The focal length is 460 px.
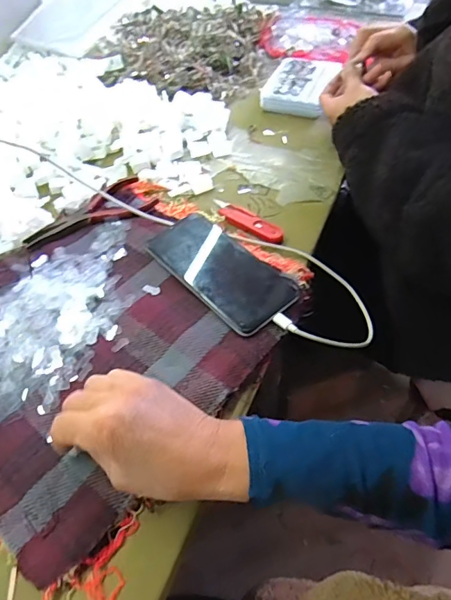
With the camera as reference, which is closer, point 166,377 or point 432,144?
point 166,377

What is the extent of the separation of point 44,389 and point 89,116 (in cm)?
43.1

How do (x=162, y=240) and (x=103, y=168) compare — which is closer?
(x=162, y=240)

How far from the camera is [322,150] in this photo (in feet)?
2.067

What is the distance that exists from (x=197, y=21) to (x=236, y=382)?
69.5 centimetres

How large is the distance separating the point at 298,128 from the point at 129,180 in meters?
0.277

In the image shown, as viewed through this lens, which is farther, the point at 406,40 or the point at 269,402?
the point at 269,402

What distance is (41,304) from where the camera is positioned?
0.432 meters

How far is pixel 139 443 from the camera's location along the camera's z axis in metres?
0.290

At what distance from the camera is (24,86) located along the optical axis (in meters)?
0.717

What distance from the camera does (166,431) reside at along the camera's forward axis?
296mm

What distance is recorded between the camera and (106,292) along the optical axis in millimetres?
451

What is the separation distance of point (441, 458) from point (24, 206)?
51.0cm

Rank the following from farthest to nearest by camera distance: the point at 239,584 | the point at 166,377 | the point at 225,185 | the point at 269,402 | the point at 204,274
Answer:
the point at 269,402, the point at 239,584, the point at 225,185, the point at 204,274, the point at 166,377

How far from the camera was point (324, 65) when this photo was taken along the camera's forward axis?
2.430ft

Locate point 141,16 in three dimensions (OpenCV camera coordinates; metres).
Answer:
(-0.151, -0.511, 0.824)

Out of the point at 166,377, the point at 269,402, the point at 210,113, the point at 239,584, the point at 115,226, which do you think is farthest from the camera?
the point at 269,402

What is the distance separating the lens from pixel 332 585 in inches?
15.65

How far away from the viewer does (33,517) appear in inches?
12.77

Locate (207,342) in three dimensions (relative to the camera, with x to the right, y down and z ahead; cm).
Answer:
(-1.6, 3.8, 41.0)

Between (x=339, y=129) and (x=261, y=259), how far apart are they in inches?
8.22

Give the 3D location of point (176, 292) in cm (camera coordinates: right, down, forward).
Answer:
(-4.8, -0.8, 44.7)

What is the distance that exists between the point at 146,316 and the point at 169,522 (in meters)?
0.178
